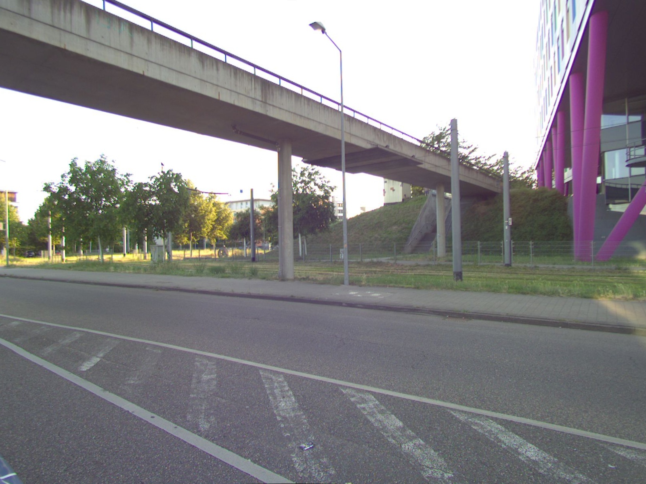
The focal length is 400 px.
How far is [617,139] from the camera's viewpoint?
104ft

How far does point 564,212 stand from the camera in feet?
111

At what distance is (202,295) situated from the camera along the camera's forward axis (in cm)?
1325

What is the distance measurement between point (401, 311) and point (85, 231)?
26412mm

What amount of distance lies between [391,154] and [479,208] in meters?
21.2

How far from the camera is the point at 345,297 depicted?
11.8 metres

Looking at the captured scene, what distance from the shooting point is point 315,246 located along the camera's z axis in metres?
44.2

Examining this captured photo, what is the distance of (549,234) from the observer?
32.1 meters

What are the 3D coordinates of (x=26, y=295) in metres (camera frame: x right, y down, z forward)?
(-10.01, 1.74, 12.93)

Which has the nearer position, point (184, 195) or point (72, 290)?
point (72, 290)

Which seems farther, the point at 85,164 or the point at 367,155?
the point at 85,164

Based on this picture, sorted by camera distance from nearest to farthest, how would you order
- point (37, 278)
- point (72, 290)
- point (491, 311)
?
1. point (491, 311)
2. point (72, 290)
3. point (37, 278)

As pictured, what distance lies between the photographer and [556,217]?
3346 centimetres

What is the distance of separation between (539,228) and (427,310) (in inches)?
1083

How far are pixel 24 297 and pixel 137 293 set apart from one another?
3.35 meters

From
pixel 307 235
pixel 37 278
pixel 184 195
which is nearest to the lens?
pixel 37 278

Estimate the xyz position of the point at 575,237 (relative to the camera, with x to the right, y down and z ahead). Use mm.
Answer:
(16049, -271, 26912)

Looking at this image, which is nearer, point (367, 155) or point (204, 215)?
point (367, 155)

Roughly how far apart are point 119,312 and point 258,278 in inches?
340

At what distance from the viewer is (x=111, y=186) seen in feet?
86.3

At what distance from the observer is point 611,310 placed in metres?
8.96

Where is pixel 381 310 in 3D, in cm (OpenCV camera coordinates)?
(142, 165, 1004)

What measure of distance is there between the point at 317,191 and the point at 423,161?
1416 centimetres
